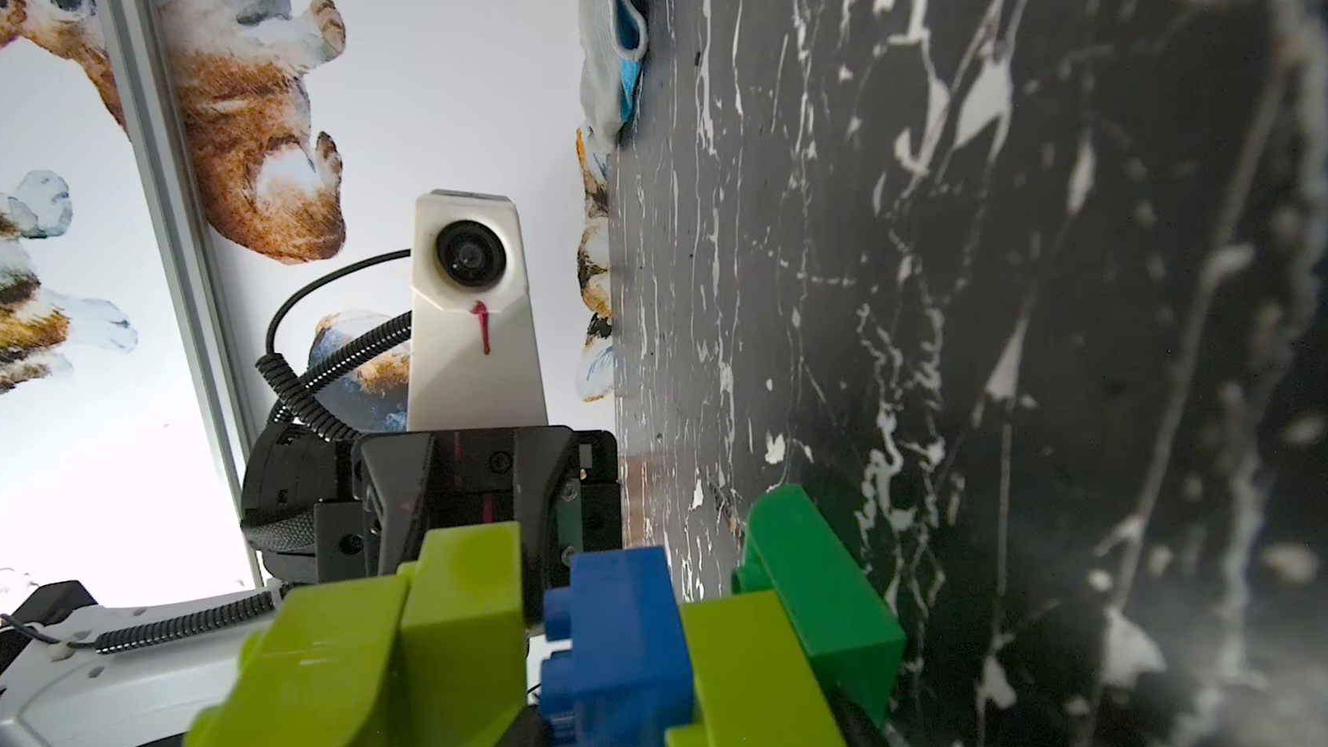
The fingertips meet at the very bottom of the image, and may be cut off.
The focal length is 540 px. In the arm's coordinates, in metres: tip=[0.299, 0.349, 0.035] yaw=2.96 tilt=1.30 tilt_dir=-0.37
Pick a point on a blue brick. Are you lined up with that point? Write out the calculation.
Blue brick: pixel (617, 685)
Spot straight below the gripper: (702, 731)
Gap right in the picture ≈ 0.011 m (measured in the arm's xy plane; from this camera angle, the point appears left of the landing spot)
Gap up in the picture ≈ 0.022 m
Picture right, in the arm's axes = (cos(yaw), sin(yaw)) = (cos(2.96), sin(2.96)) = (-0.984, 0.181)
Picture up, in the arm's axes = (-sin(yaw), cos(yaw)) = (-0.181, -0.984)
Move = gap right × picture right + gap up × picture up = 0.011 × (-0.984, 0.181) + 0.022 × (-0.181, -0.984) = (-0.015, -0.020) m
New position = tip + move = (0.299, 0.349) + (-0.015, -0.020) = (0.284, 0.329) m
Distance to move = √((-0.015)² + (-0.020)²) = 0.025 m
Lined up (within 0.02 m)? 0.025 ≥ 0.02, so no
